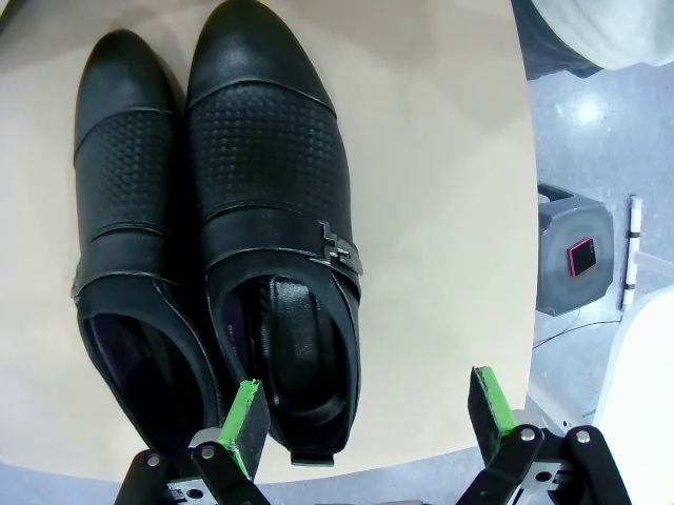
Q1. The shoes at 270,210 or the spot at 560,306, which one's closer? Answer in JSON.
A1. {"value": "shoes at 270,210"}

